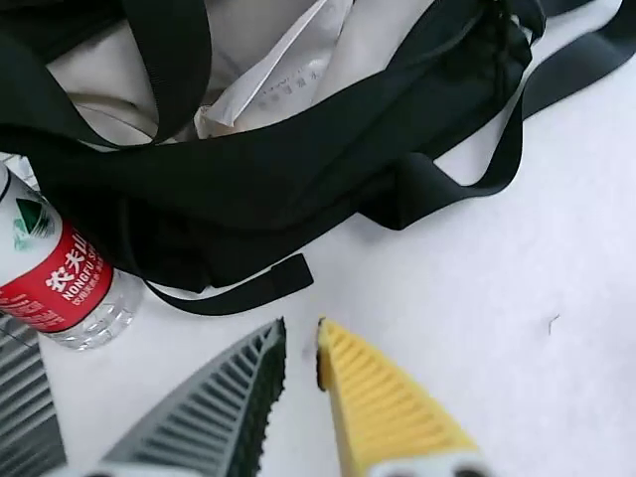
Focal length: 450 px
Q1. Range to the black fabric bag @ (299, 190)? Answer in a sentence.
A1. The black fabric bag @ (299, 190) has a depth from the camera of 24.2 centimeters.

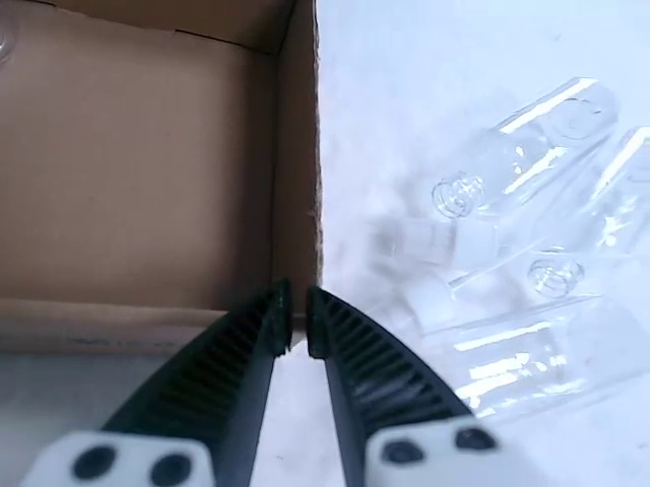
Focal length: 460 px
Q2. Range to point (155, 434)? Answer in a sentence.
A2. Point (155, 434) has a depth from the camera of 8.2 centimeters.

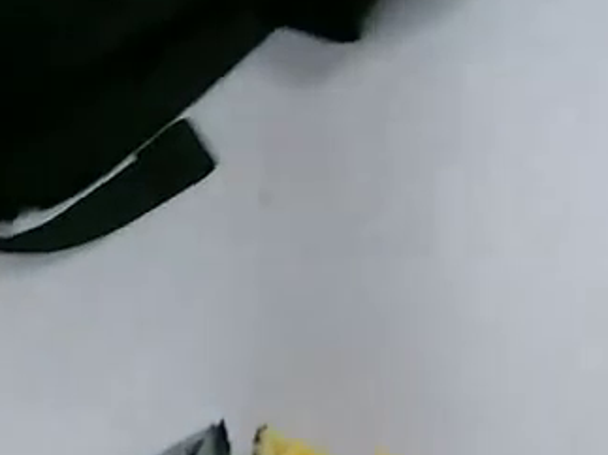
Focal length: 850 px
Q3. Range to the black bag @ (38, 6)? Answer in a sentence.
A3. The black bag @ (38, 6) has a depth from the camera of 23.2 centimeters.

